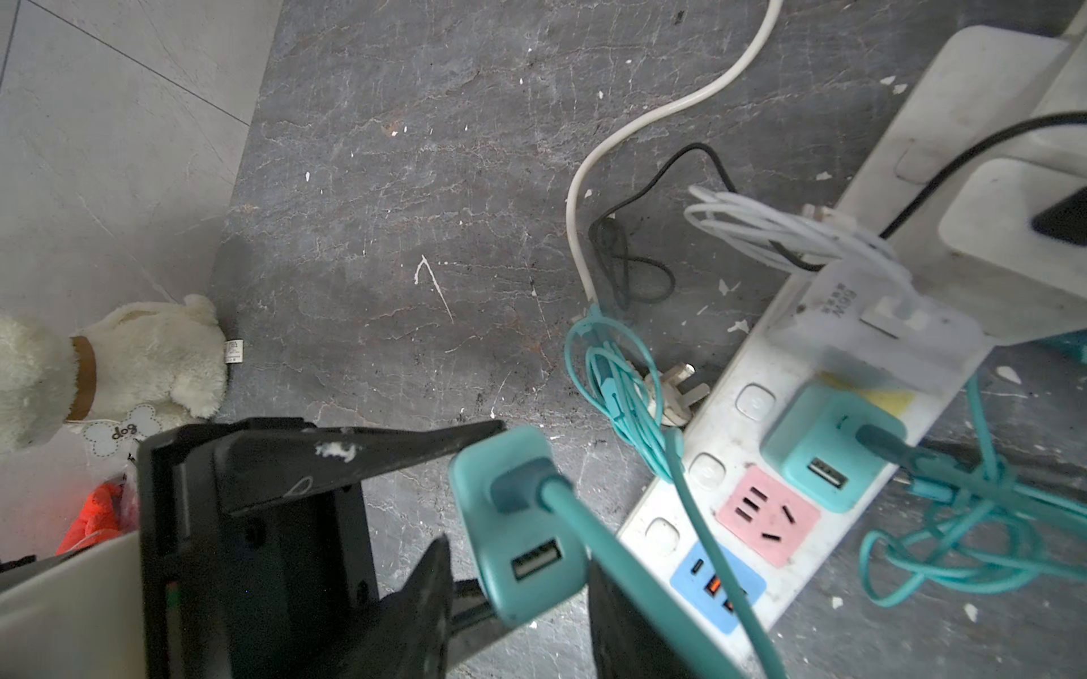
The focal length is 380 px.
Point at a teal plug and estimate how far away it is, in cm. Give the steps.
Position in the image: (813, 451)
Edges: (798, 489), (863, 399)
Span in pixels = sqrt((863 - 798)**2 + (489 - 399)**2) = 111 px
Physical span ~ 4.0 cm
Distance = focal length * physical span / span in pixels = 380 * 4.0 / 111 = 13.7 cm
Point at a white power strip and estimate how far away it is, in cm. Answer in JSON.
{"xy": [730, 432], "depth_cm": 19.8}
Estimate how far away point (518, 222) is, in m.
0.298
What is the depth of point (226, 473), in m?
0.102
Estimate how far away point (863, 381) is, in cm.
15.7
